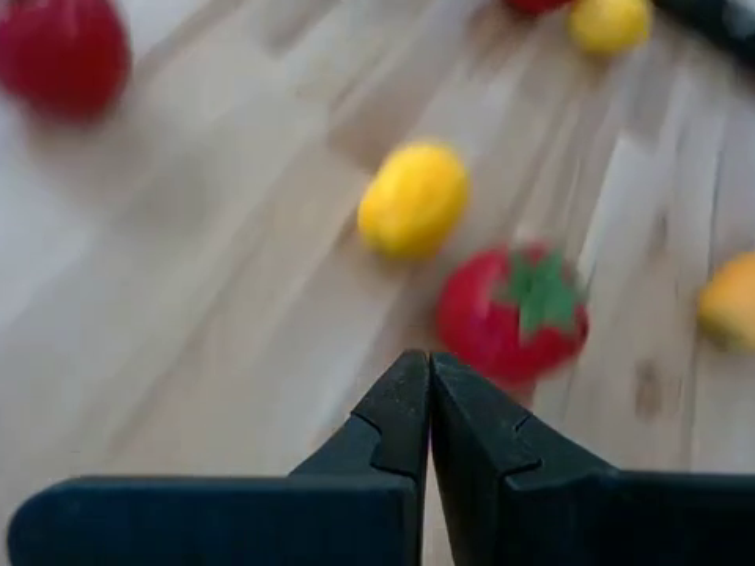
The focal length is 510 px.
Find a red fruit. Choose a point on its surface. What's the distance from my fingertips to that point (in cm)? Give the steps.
Where the fingertips would meet: pixel (432, 376), depth ≈ 11.0 cm
Red fruit: pixel (511, 315), depth ≈ 20.8 cm
Ahead = object depth - fingertip depth = 20.8 - 11.0 = 9.8 cm
Right of the fingertips ≈ 4.2 cm
Down from the fingertips ≈ -0.8 cm
Distance = √(ahead² + right² + down²) = √(9.8² + 4.2² + (-0.8)²) = 10.7 cm
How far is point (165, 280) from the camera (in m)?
0.231
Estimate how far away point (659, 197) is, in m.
0.369
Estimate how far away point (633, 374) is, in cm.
29.0
